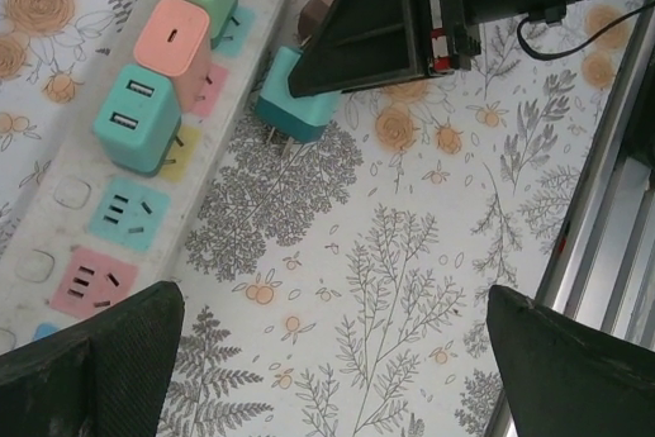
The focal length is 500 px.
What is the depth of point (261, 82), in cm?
32.7
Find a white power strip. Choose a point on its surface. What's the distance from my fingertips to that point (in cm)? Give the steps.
Where the fingertips would meet: pixel (332, 294), depth ≈ 14.9 cm
White power strip: pixel (61, 271), depth ≈ 25.4 cm
Forward = object depth − fingertip depth = 25.4 − 14.9 = 10.5 cm
Right of the fingertips ≈ -13.9 cm
Down from the fingertips ≈ 0.2 cm
Distance = √(forward² + right² + down²) = √(10.5² + (-13.9)² + 0.2²) = 17.4 cm
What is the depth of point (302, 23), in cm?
32.7
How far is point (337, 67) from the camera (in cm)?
26.7
